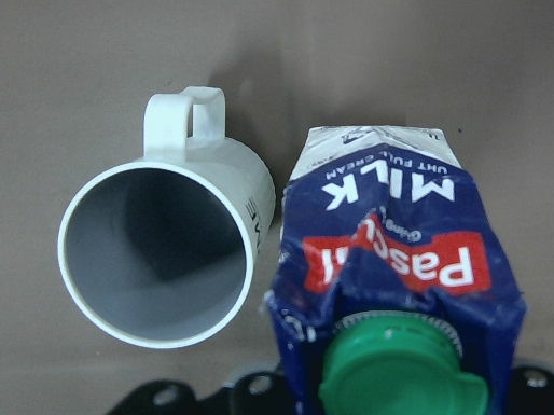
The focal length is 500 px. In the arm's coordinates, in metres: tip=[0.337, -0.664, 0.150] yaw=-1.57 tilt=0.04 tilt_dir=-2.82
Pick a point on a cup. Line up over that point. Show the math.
Cup: at (162, 236)
Spot straight below the gripper: (365, 219)
Offset right in the picture ~ -0.115 m
Offset up in the picture ~ 0.000 m
Picture right, in the arm's axes = (cos(yaw), sin(yaw)) = (cos(-1.57), sin(-1.57)) = (0.001, -1.000)
Picture up, in the arm's axes = (-sin(yaw), cos(yaw)) = (1.000, 0.001)
Move = offset right * picture right + offset up * picture up = -0.115 * (0.001, -1.000) + 0.000 * (1.000, 0.001) = (0.000, 0.115) m
Goal = tip + move = (0.337, -0.664) + (0.000, 0.115) = (0.337, -0.549) m
Length of the move = sqrt(0.000**2 + 0.115**2) = 0.115 m
Lined up before moving (within 0.02 m)? 0.115 >= 0.02, so no
